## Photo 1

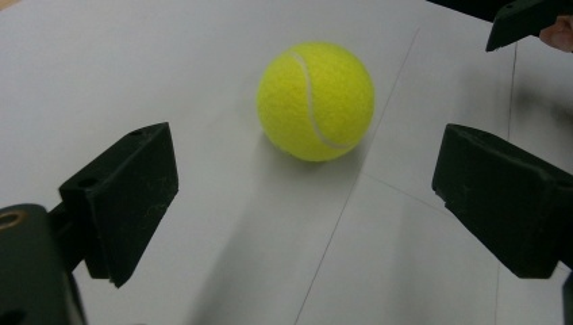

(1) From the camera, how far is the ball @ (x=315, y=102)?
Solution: approximately 14.0 cm
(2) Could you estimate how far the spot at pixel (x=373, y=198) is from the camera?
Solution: approximately 18.0 cm
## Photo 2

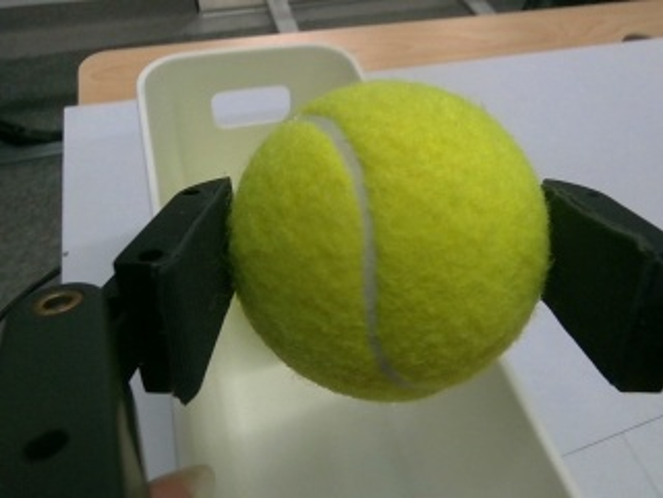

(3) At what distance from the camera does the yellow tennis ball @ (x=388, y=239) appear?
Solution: approximately 7.9 cm
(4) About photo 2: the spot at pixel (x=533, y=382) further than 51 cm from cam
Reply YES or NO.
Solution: NO
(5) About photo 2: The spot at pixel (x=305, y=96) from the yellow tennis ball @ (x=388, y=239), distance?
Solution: approximately 17.5 cm
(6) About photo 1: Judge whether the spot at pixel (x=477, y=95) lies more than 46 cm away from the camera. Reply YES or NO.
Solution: NO
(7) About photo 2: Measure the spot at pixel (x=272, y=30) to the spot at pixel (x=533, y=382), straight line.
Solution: approximately 167.1 cm
